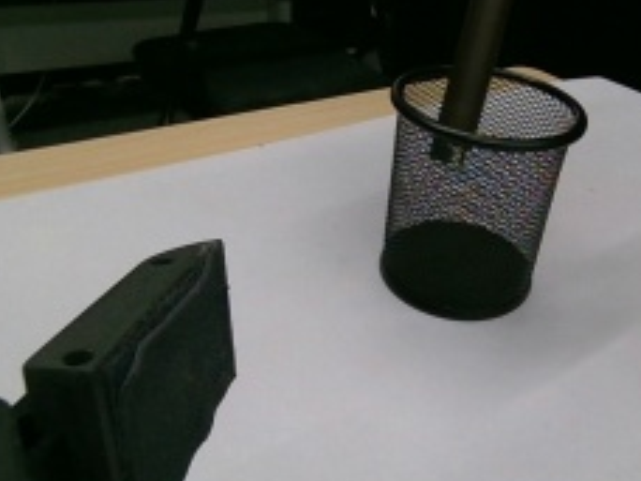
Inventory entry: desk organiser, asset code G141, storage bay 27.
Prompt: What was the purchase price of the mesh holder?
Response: The purchase price cannot be determined from the photograph.

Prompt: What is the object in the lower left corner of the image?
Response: It appears to be a dark finger or jaw of a gripper.

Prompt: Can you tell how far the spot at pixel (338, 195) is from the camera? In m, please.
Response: 0.387

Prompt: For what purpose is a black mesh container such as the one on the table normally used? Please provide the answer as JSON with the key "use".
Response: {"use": "holding pens, pencils and other stationery"}

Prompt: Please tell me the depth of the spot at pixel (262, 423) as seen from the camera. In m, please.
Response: 0.240

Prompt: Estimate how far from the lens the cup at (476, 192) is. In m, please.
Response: 0.254

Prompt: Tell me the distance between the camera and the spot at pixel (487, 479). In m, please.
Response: 0.218

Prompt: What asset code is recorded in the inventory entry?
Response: The recorded asset code is G141.

